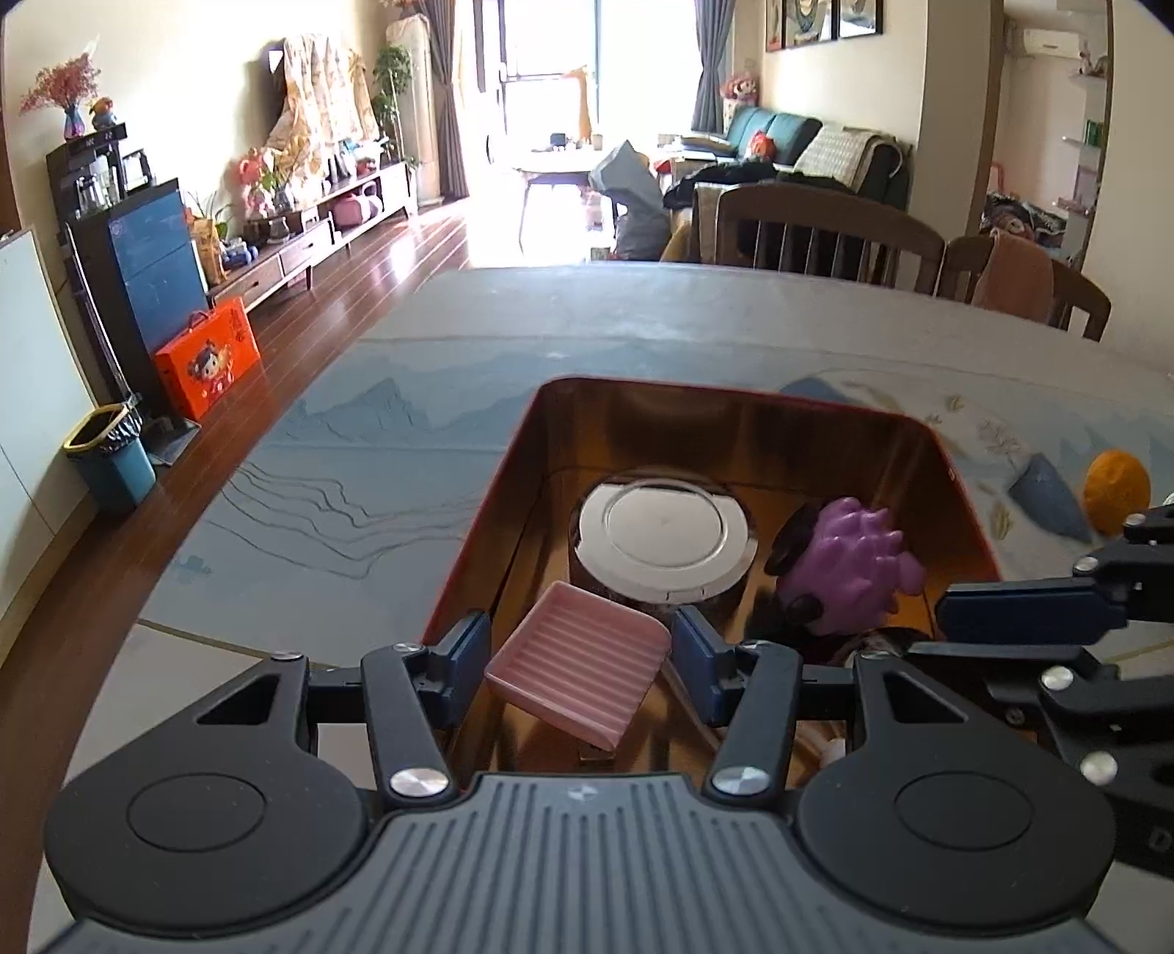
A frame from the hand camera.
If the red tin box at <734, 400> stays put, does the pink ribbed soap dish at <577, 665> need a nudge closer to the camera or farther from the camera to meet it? farther
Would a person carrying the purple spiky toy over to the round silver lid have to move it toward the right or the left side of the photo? left
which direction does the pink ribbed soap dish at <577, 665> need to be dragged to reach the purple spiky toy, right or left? right
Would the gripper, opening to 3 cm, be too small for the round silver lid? Yep
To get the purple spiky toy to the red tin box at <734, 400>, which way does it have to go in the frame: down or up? up
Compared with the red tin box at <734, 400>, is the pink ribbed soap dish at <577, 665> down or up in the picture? down
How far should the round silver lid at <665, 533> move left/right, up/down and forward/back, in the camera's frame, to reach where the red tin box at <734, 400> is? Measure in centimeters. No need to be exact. 4 to the right, 6 up, 2 forward
